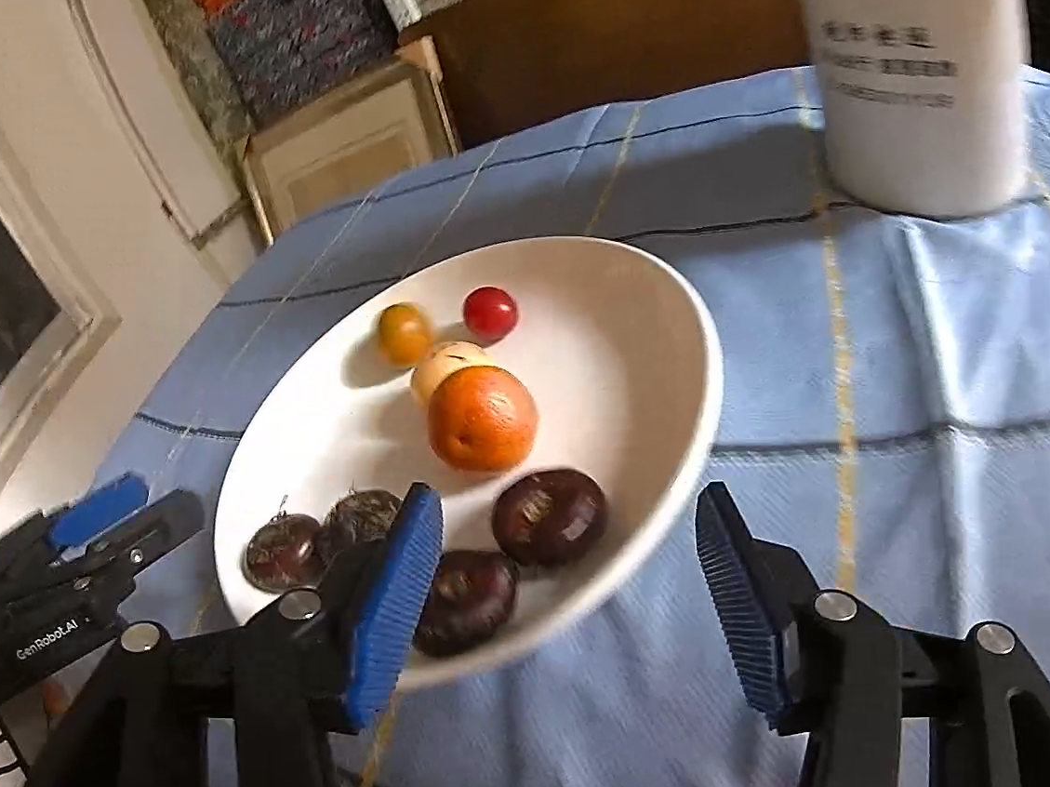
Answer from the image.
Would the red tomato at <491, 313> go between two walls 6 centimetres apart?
yep
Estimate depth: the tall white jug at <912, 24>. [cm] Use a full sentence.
In camera coordinates, the tall white jug at <912, 24> has a depth of 21.1 centimetres.
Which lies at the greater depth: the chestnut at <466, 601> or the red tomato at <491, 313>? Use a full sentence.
Ranking the chestnut at <466, 601> and the red tomato at <491, 313> by depth, the farther comes out as the red tomato.
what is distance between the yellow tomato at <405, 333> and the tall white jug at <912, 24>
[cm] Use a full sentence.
The yellow tomato at <405, 333> and the tall white jug at <912, 24> are 31.9 centimetres apart.
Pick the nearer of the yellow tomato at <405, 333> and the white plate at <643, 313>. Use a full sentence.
Between the white plate at <643, 313> and the yellow tomato at <405, 333>, the nearer to the camera turns out to be the white plate.
